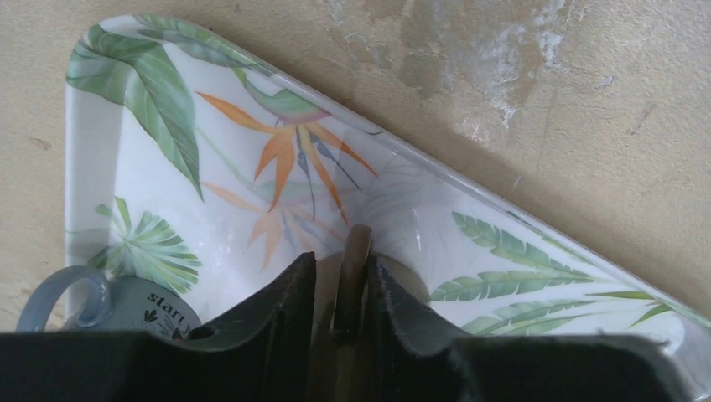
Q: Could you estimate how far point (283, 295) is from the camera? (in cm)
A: Maybe 9.8 cm.
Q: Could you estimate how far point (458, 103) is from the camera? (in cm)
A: Maybe 13.0 cm.
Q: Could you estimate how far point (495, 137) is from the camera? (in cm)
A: Maybe 13.5 cm.
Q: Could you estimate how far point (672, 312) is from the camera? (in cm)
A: Maybe 16.4 cm.
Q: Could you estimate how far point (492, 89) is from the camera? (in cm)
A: Maybe 12.5 cm.
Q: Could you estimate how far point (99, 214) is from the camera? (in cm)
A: Maybe 18.0 cm.
